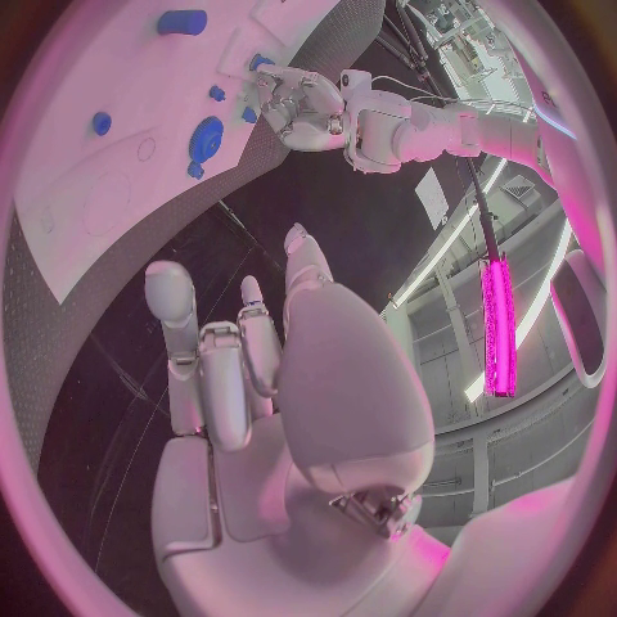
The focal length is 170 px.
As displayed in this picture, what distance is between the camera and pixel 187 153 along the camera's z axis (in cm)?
17.6

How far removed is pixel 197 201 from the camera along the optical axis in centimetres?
29.2

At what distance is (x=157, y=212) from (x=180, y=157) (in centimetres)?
7.7

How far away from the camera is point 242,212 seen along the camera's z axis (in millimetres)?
924

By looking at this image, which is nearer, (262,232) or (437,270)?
(262,232)

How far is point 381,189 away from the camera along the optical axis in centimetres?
93.3

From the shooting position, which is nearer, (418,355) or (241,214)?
(241,214)

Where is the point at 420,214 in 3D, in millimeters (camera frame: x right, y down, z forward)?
(831, -530, 989)

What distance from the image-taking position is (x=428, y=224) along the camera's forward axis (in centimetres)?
101.2

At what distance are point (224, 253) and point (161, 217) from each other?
636 millimetres

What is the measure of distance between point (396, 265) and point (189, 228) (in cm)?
127.9

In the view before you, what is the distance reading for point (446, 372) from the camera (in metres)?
2.212

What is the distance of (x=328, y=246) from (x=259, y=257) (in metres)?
0.428

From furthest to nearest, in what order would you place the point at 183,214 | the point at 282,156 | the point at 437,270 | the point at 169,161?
the point at 437,270
the point at 282,156
the point at 183,214
the point at 169,161

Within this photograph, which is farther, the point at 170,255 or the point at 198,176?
the point at 170,255

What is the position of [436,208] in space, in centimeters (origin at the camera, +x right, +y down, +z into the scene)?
(97.8, -58.2, 97.1)

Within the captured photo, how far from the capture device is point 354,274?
1124mm

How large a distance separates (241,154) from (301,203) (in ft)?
2.195

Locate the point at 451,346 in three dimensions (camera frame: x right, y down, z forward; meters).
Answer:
(2.495, 0.520, 2.248)

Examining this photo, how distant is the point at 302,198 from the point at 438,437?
2190 mm

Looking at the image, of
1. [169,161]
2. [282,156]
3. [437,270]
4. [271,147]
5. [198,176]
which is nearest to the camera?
[169,161]

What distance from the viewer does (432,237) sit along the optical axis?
1042mm

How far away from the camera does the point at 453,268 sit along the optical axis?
251.1 centimetres
